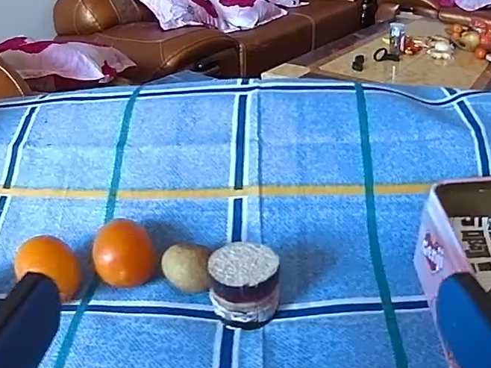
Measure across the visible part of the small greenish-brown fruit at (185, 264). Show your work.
Physical size: about 2.5 cm
Opposite edges: (184, 292), (186, 243)
Size in pixels = sqrt((186 - 184)^2 + (292 - 243)^2) = 49 px
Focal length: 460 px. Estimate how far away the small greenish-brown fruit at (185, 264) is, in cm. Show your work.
Distance = focal length * physical size / size in pixels = 460 * 2.5 / 49 = 23.5 cm
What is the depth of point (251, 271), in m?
0.202
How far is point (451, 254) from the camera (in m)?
0.182
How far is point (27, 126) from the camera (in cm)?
30.3
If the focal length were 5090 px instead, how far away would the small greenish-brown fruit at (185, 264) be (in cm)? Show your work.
Distance = focal length * physical size / size in pixels = 5090 * 2.5 / 49 = 259.7 cm
